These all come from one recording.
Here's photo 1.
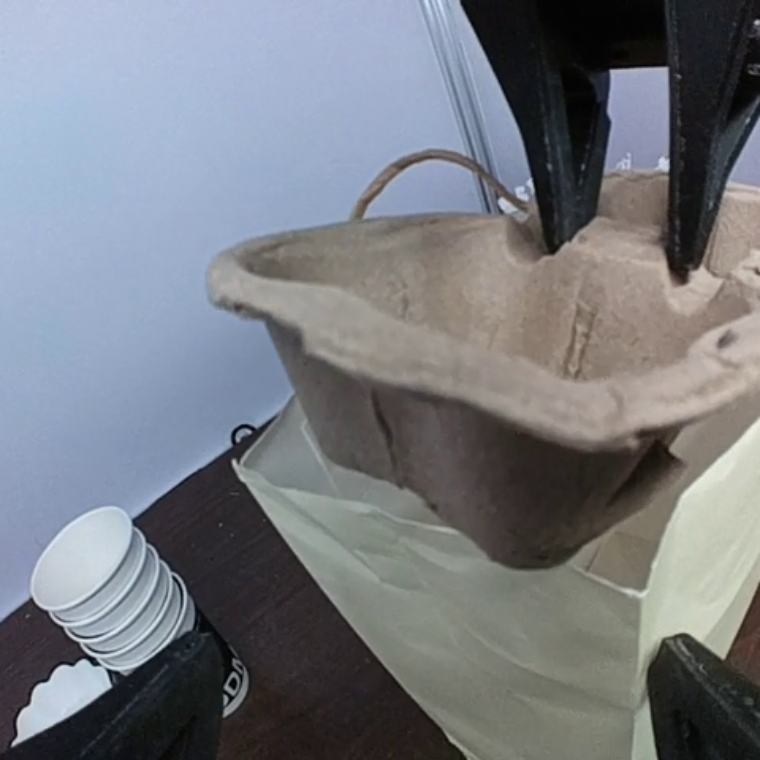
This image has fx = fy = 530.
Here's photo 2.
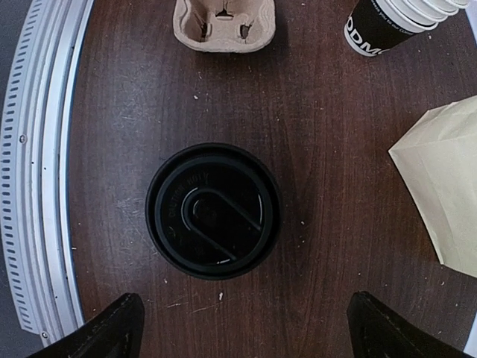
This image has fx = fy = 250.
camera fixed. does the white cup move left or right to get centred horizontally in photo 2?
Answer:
left
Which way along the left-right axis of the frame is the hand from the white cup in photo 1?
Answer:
right
